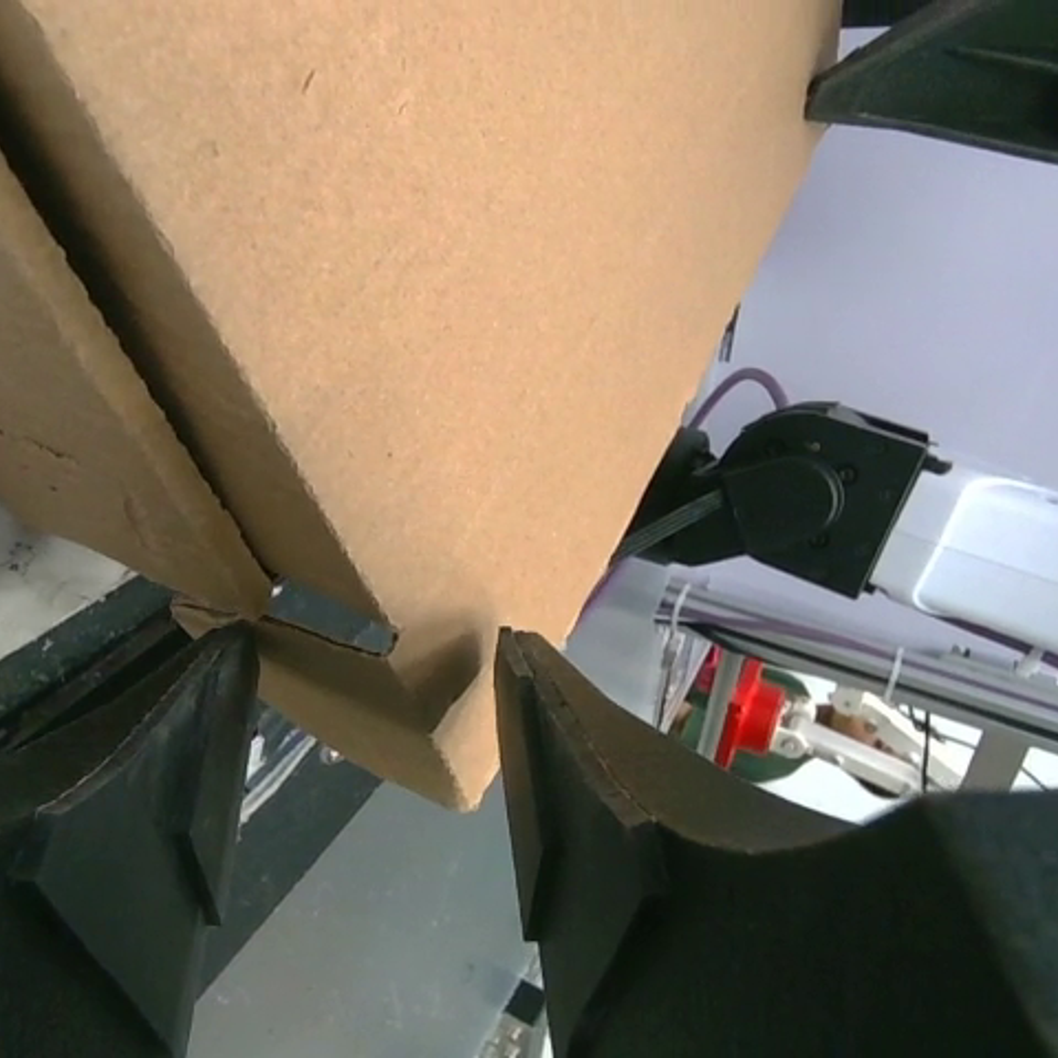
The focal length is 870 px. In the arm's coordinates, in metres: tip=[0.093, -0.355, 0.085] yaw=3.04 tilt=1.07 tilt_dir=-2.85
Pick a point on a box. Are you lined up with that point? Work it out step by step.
Box: at (369, 285)
Going straight down, the gripper lands at: (373, 649)
Gap right in the image: about -0.009 m
Gap up in the image: about 0.064 m
Image right, in the arm's axes = (cos(yaw), sin(yaw)) = (cos(3.04), sin(3.04)) = (-0.995, 0.101)
Image up, in the arm's axes = (-sin(yaw), cos(yaw)) = (-0.101, -0.995)
Move = gap right * image right + gap up * image up = -0.009 * (-0.995, 0.101) + 0.064 * (-0.101, -0.995) = (0.002, -0.065) m
Goal = tip + move = (0.093, -0.355) + (0.002, -0.065) = (0.095, -0.420) m
Length of the move = sqrt(0.002^2 + (-0.065)^2) = 0.065 m
Lined up (within 0.02 m)? 0.065 >= 0.02, so no
